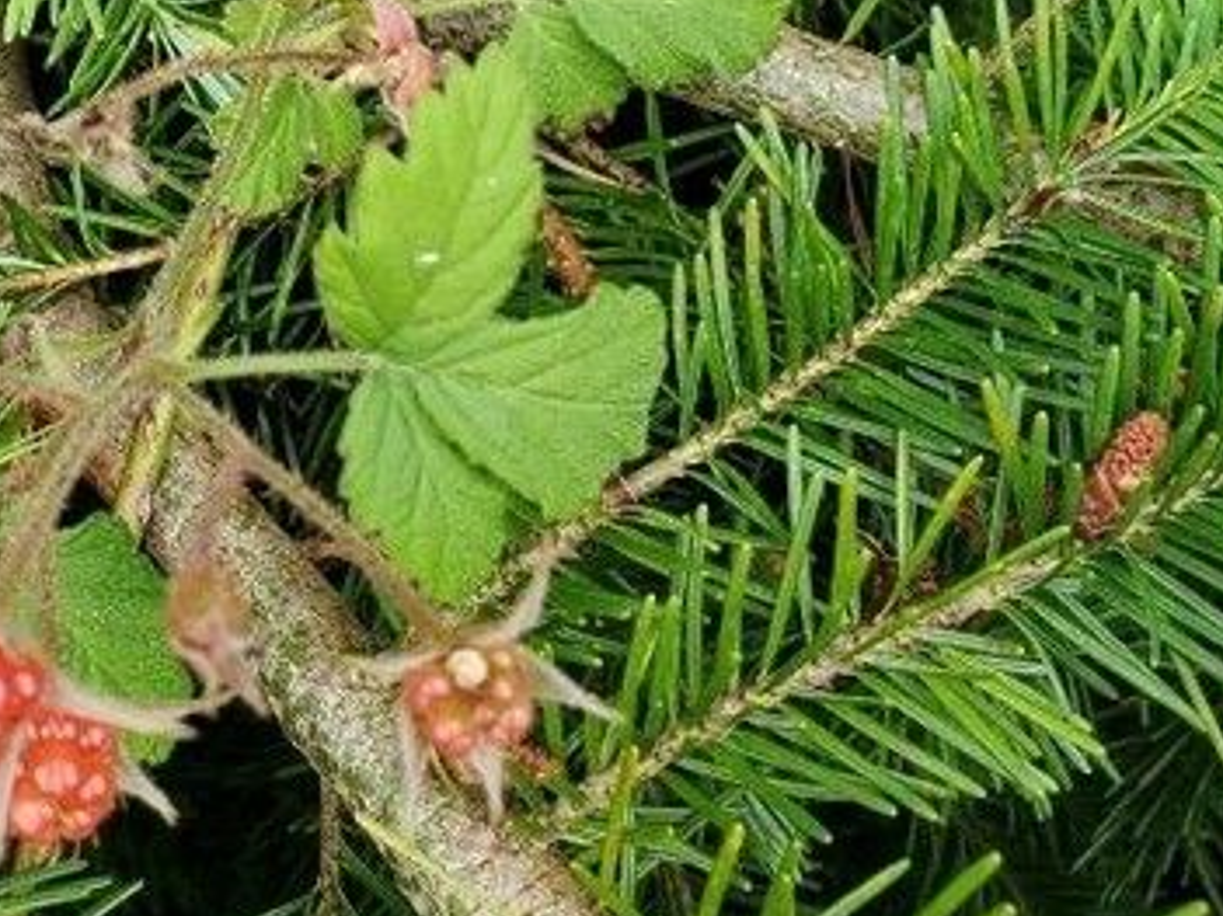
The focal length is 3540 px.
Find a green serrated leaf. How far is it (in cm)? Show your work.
Pixel: (437, 214)
Opposite edges: (357, 343), (520, 71)
Size in pixels = sqrt((520 - 357)^2 + (343 - 71)^2) = 317 px
True size ≈ 2.4 cm
Distance = focal length * true size / size in pixels = 3540 * 2.4 / 317 = 26.8 cm
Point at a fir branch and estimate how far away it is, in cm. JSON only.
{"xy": [886, 642], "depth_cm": 29.8}
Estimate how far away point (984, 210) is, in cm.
32.4
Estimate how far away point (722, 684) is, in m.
0.30
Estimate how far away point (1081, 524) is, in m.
0.30
